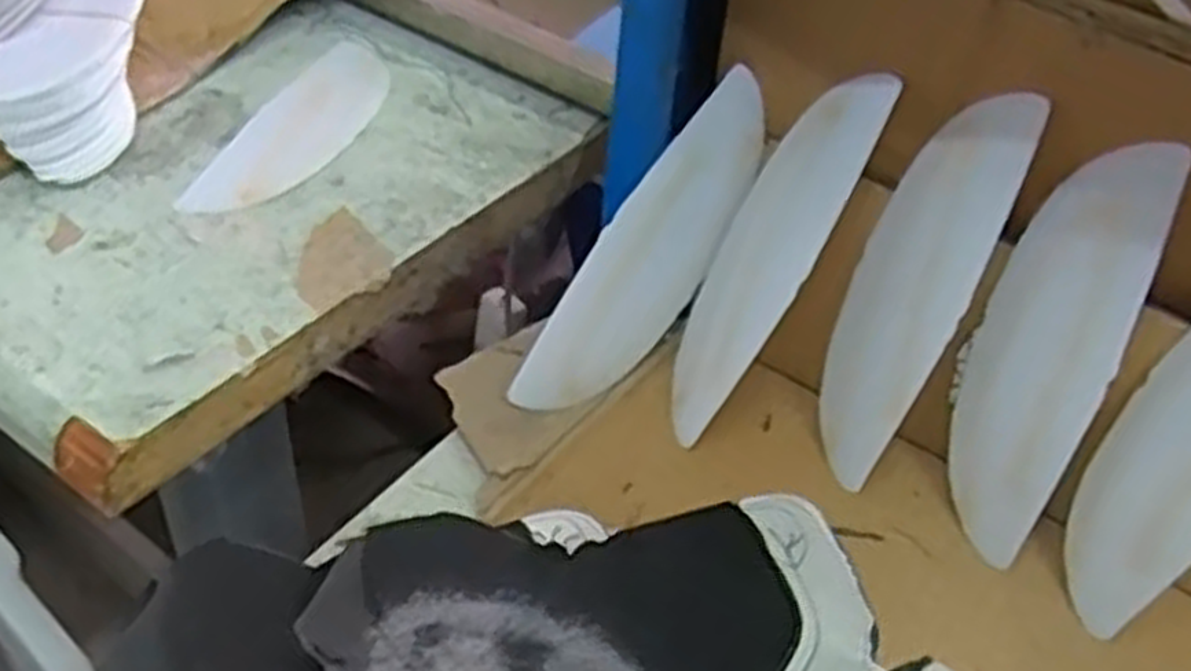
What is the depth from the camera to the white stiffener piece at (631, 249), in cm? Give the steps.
Edges: (754, 74), (550, 410)
Physical span parallel to the image plane ≈ 22.6 cm
Apparent span = √((754 - 550)² + (410 - 74)²) = 393 px
Focal length ≈ 1100 px
Distance from the camera = focal length · physical span / apparent span = 1100 · 22.6 / 393 = 63.3 cm
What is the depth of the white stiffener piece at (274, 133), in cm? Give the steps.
Edges: (188, 213), (375, 51)
Physical span parallel to the image plane ≈ 16.7 cm
Apparent span = √((375 - 188)² + (213 - 51)²) = 247 px
Distance from the camera = focal length · physical span / apparent span = 1100 · 16.7 / 247 = 74.4 cm
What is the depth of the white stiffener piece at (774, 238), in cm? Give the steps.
Edges: (875, 73), (682, 447)
Physical span parallel to the image plane ≈ 23.3 cm
Apparent span = √((875 - 682)² + (447 - 73)²) = 421 px
Distance from the camera = focal length · physical span / apparent span = 1100 · 23.3 / 421 = 60.9 cm
